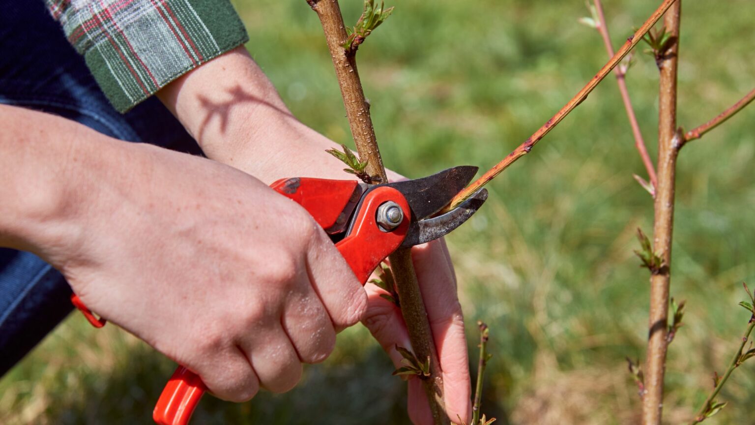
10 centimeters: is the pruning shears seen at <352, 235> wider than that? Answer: no
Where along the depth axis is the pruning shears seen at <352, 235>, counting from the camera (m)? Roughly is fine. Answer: 0.49 meters
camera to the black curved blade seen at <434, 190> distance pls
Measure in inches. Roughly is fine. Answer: 20 inches
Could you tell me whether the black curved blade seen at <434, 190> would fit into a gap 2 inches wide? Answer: yes
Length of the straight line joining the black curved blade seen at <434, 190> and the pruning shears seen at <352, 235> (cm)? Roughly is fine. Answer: 5 centimeters
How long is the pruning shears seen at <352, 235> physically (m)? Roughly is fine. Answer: 0.20 meters
